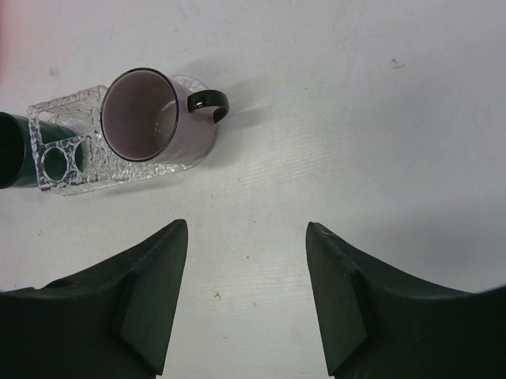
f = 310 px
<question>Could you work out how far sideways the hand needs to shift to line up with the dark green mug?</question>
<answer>26.1 centimeters to the left</answer>
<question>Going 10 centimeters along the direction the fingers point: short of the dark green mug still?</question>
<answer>yep</answer>
